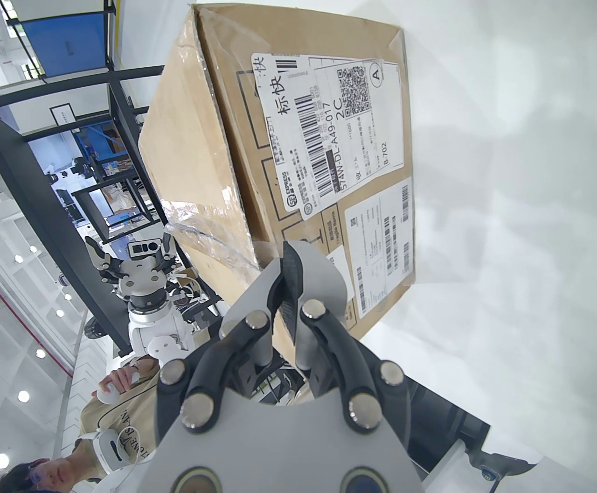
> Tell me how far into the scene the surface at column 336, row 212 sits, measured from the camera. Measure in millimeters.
About 150 mm.
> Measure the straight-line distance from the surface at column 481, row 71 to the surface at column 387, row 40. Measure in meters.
About 0.067 m.
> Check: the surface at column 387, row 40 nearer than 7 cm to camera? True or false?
False.
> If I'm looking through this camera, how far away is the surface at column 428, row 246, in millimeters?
About 227 mm.
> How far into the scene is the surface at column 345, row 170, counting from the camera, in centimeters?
About 14.7 cm.
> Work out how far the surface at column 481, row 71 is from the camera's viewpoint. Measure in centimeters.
About 13.2 cm.
